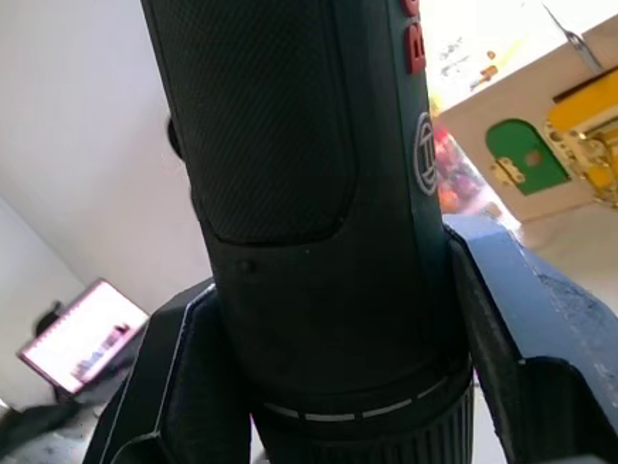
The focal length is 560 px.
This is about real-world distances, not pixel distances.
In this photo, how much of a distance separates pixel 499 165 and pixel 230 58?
0.548 metres

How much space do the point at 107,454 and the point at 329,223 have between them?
0.036m

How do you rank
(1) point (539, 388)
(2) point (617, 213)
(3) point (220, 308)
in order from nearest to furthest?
(1) point (539, 388) → (3) point (220, 308) → (2) point (617, 213)

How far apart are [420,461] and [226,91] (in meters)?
0.061

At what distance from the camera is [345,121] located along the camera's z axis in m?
0.063

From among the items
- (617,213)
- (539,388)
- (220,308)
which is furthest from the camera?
(617,213)

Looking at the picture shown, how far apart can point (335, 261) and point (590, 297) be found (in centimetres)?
3.0

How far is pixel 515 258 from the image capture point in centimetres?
7.2

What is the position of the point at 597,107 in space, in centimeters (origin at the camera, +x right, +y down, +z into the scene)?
(23.9, -10.3, 46.4)

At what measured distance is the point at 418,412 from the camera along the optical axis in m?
0.079

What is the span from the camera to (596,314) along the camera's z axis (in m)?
0.063

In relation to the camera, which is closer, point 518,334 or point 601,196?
point 518,334

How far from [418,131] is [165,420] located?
0.150 ft

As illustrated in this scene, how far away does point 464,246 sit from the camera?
0.077 m

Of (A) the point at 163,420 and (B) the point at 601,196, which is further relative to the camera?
(B) the point at 601,196

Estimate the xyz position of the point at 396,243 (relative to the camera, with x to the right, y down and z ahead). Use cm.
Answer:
(1.1, 0.1, 6.9)

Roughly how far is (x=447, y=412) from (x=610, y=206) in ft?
1.558

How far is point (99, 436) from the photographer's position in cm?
6.3

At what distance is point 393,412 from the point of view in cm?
7.9

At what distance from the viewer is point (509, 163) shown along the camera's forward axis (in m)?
0.561

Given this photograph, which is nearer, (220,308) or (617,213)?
(220,308)

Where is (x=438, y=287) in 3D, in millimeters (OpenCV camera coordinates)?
(17, 7, 75)

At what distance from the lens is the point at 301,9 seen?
0.058m
